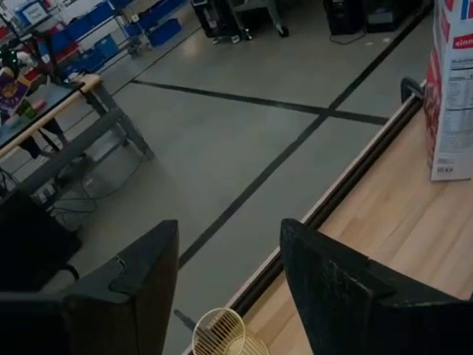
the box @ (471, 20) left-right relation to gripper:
right
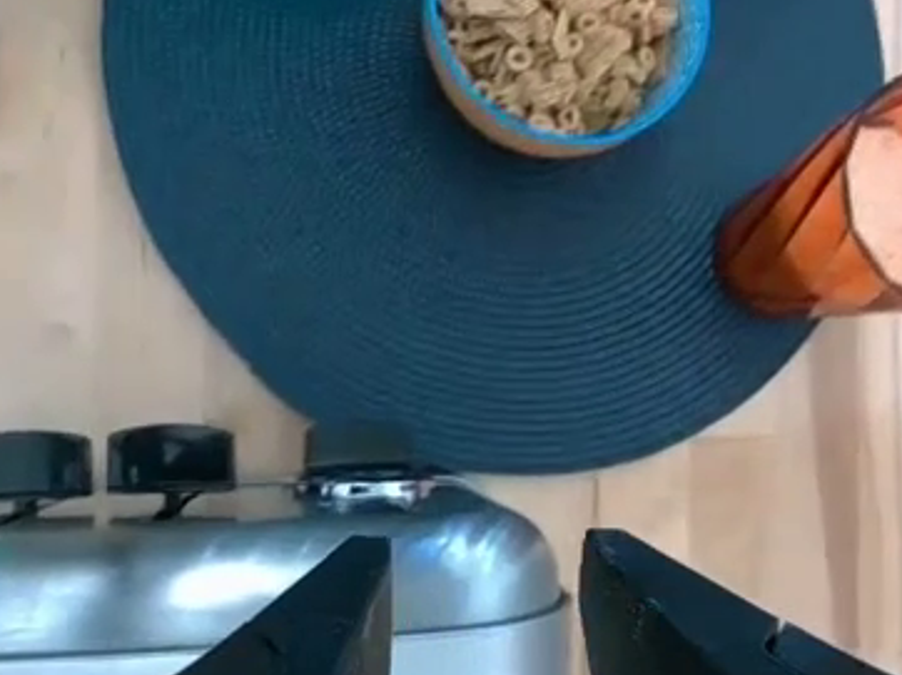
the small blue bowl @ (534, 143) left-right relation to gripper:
right
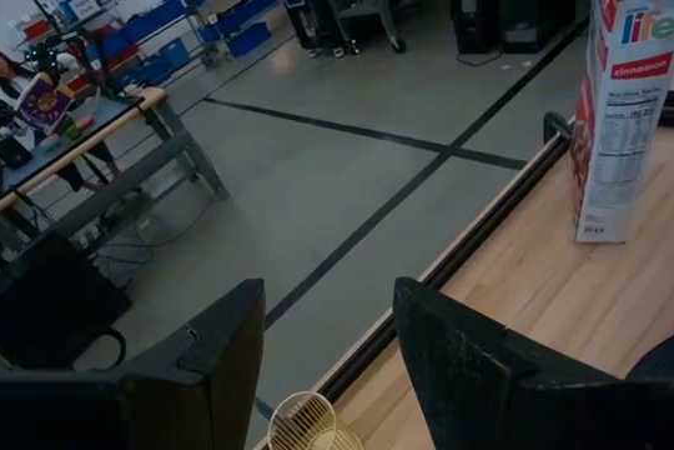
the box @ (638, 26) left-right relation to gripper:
right
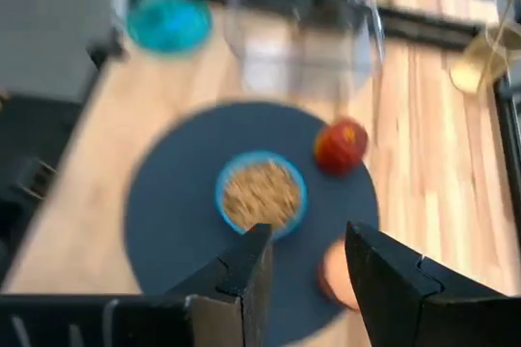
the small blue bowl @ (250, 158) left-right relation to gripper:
left
